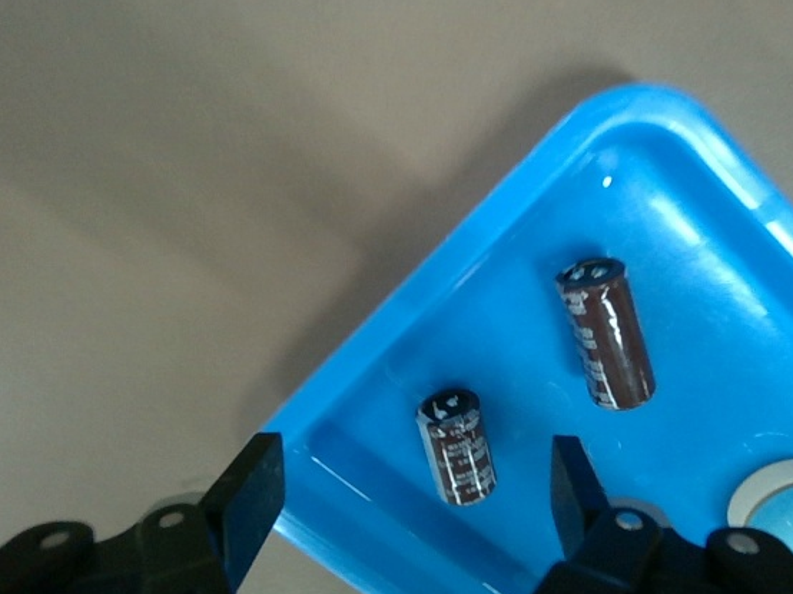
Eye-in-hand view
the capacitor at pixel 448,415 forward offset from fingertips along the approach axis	3.3 inches.
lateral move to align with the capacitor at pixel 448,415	0.4 inches right.
